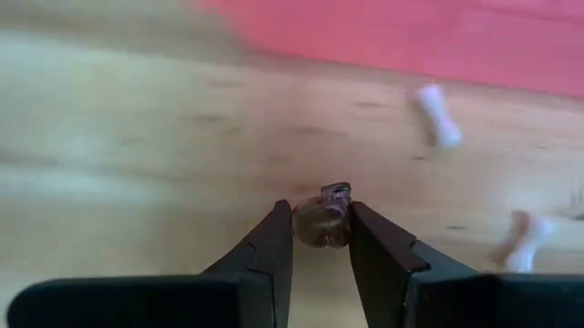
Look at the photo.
Give me the depth of the dark brown trinket at (320, 221). Answer in mm. A rough figure will do. Answer in a sentence.

By my estimate, the dark brown trinket at (320, 221) is 98 mm from the camera.

Depth reading at pixel (117, 253)? Answer in mm. A rough figure will do. Tell me briefly.

The depth of pixel (117, 253) is 114 mm.

Tell me the distance between the dark brown trinket at (320, 221) and pixel (263, 21). Answer in mm. A rough figure will do. Answer in a sentence.

Going straight from the dark brown trinket at (320, 221) to pixel (263, 21) covers 76 mm.

So how far away from us is pixel (518, 162) in this picture? Answer in mm. A rough figure will do. Tell me briefly.

Pixel (518, 162) appears at a camera distance of 118 mm.

depth from camera for pixel (263, 21)
Answer in mm. A rough figure will do. Tell me briefly.

The z-distance from the camera to pixel (263, 21) is 109 mm.

